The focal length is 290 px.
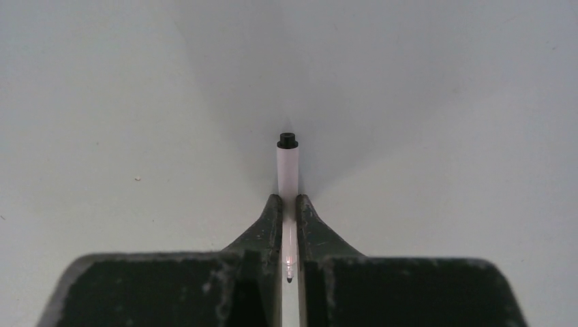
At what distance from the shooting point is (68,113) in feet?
0.441

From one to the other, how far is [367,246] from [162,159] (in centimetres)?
11.8

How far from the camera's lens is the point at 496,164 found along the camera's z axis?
143 millimetres

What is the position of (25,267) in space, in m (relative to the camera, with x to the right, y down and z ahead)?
(-0.157, 0.061, 0.172)

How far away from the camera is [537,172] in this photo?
0.145 meters

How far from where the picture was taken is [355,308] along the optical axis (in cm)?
3.1

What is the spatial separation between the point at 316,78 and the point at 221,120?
0.153ft

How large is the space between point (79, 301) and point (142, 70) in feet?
0.384

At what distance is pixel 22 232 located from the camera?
0.162m

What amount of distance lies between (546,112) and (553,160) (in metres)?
0.026

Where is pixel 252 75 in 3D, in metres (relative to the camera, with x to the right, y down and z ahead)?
(-0.017, -0.038, 0.127)

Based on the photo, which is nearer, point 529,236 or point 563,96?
point 563,96

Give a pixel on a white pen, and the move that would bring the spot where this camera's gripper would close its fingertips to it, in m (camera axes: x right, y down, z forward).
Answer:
[287,176], offset (-0.001, -0.012, -0.013)

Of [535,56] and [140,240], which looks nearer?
[535,56]

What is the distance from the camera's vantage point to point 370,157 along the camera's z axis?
0.142 meters

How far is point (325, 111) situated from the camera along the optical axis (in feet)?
0.437

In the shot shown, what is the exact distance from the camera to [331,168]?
5.70 inches

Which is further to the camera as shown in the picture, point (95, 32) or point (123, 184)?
point (123, 184)
